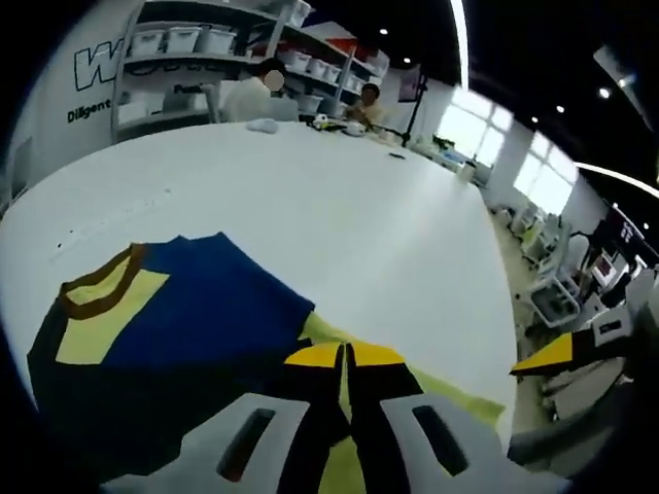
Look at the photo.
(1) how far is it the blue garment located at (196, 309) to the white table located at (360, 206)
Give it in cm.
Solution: ~33 cm
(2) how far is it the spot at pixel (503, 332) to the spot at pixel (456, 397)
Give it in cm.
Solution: ~16 cm
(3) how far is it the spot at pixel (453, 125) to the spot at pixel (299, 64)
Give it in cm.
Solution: ~407 cm
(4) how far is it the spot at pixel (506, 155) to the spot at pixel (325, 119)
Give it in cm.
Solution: ~534 cm
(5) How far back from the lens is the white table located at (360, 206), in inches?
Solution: Estimated at 16 in.
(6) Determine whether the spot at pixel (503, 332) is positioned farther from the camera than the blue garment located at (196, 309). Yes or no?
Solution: Yes.
